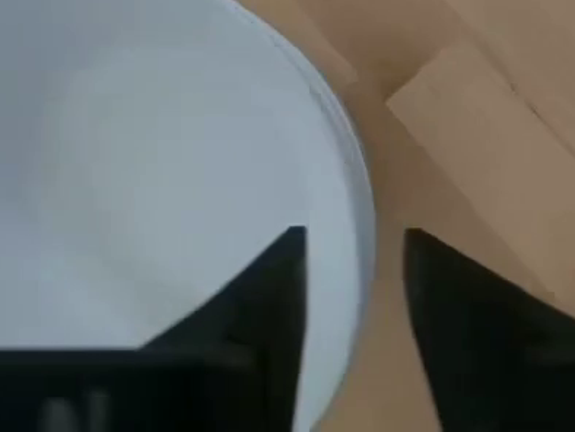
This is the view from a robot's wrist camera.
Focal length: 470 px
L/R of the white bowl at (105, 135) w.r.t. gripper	Left.
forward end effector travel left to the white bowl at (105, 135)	2.1 in.
